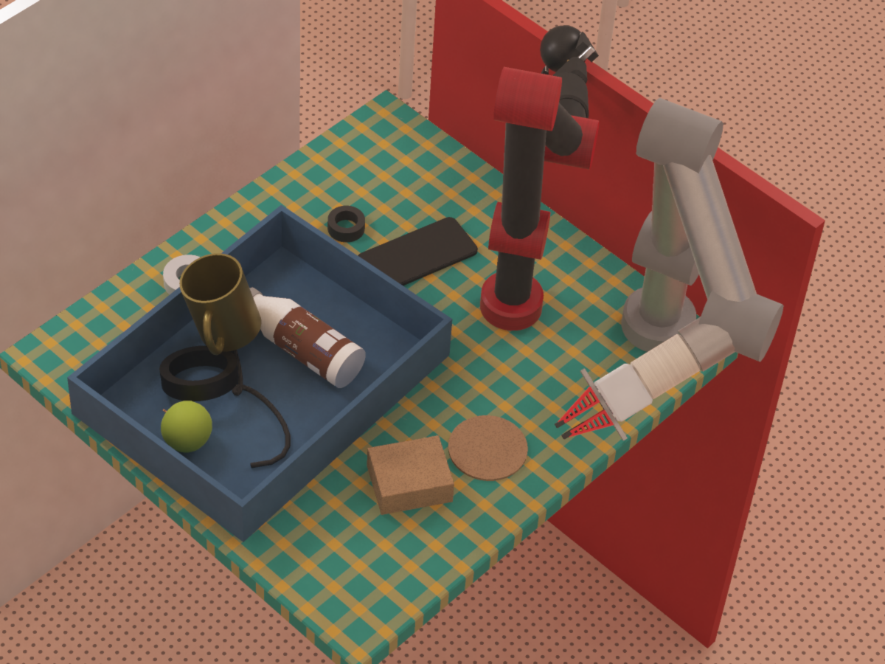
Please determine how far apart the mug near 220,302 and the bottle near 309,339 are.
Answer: Roughly 0.13m
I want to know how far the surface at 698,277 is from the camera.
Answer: Roughly 3.26m
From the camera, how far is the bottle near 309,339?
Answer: Roughly 2.98m
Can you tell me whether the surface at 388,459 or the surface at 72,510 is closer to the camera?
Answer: The surface at 388,459
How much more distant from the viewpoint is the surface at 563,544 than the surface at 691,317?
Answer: Roughly 0.86m
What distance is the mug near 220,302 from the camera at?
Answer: Roughly 2.92m
